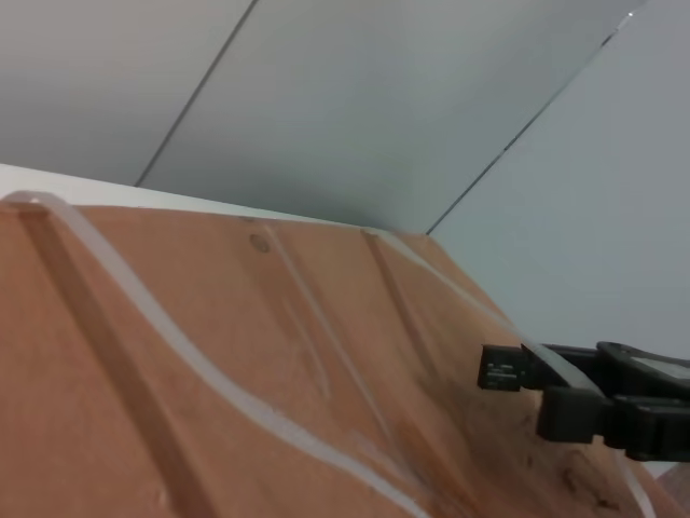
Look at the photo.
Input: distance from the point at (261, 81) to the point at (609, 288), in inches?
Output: Around 17.4 inches
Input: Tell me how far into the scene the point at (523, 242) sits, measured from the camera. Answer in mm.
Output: Around 813 millimetres
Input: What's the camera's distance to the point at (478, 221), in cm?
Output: Around 85.6 centimetres
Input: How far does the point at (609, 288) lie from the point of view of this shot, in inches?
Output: Around 29.2 inches
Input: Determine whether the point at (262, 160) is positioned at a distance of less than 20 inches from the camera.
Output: No
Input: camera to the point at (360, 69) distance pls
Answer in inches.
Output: Around 26.5 inches
